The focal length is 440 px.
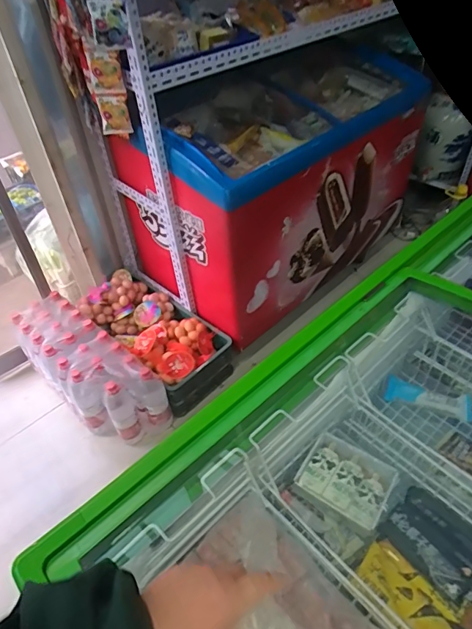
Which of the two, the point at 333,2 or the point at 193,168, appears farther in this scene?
the point at 333,2

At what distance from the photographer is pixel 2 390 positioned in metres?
1.74

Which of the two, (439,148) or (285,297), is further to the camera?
(439,148)

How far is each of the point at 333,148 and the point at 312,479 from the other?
111.8 cm

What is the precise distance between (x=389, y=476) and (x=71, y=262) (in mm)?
1587

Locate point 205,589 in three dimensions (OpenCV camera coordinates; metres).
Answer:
(-0.027, 0.241, 0.384)

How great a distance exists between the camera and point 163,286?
1.91 metres

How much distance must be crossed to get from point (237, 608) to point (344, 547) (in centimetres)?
56.4

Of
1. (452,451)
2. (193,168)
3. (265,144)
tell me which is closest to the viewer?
(452,451)

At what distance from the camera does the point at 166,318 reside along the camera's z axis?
5.945 ft

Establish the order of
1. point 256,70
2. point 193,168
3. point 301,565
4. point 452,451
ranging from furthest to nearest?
point 256,70, point 193,168, point 452,451, point 301,565

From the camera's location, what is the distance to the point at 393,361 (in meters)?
1.09

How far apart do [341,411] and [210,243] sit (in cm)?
74.9

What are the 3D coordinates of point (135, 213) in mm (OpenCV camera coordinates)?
(-394, -397, 1727)

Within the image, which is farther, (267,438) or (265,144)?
(265,144)

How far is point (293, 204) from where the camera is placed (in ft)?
4.88

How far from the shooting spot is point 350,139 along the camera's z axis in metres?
1.55

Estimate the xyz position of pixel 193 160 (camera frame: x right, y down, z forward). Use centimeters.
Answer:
(-13.8, -49.8, 141.3)

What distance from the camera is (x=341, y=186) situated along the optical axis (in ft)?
5.44

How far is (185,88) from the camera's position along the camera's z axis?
4.468 feet

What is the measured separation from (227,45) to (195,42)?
3.96 inches

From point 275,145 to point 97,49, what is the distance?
68.4 centimetres

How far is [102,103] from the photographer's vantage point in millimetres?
1297
